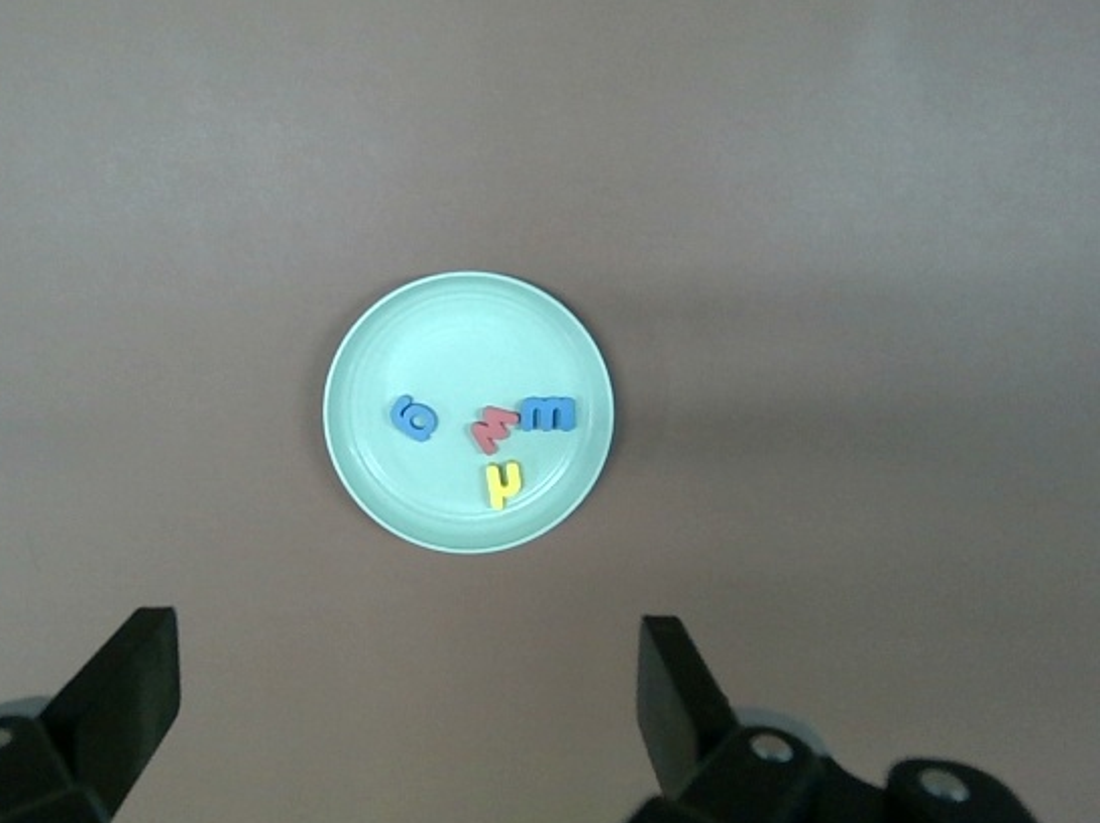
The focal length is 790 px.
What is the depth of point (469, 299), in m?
0.54
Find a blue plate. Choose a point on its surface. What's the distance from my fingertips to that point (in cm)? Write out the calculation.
Where the fingertips would meet: at (411, 653), depth: about 16.4 cm
Blue plate: at (461, 343), depth: about 55.2 cm
Forward = object depth - fingertip depth = 55.2 - 16.4 = 38.8 cm
Right of the fingertips: about 1.1 cm
Down from the fingertips: about -7.2 cm
Total distance = sqrt(forward^2 + right^2 + down^2) = sqrt(38.8^2 + 1.1^2 + (-7.2)^2) = 39.5 cm
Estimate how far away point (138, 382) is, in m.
0.56
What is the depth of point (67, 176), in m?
0.54
